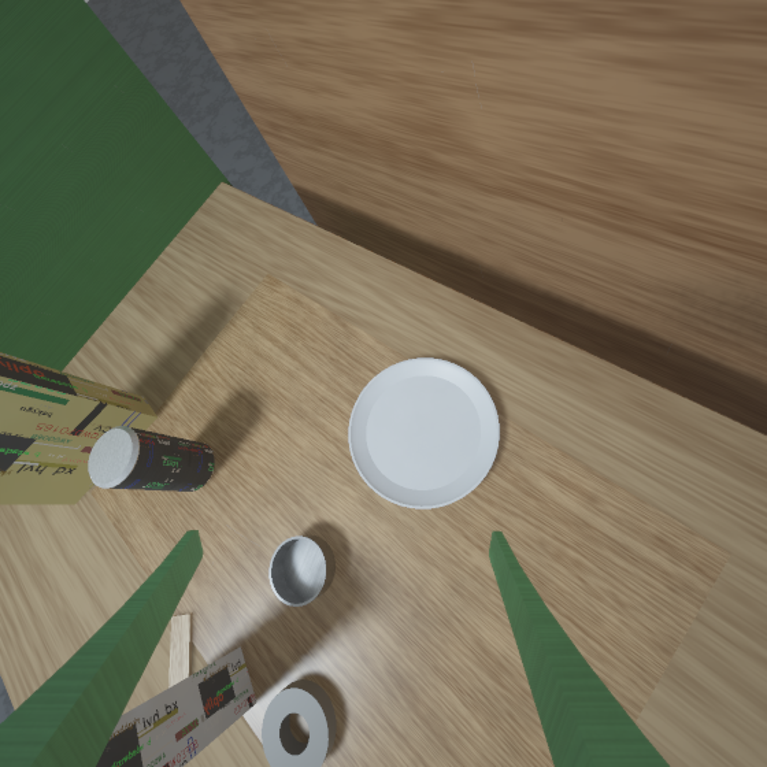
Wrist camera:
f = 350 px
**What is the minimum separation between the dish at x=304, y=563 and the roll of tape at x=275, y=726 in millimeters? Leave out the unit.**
72

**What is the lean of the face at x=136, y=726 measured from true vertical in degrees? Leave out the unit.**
0

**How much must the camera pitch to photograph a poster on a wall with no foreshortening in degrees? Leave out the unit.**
66

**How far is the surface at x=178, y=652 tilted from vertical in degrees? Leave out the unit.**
90

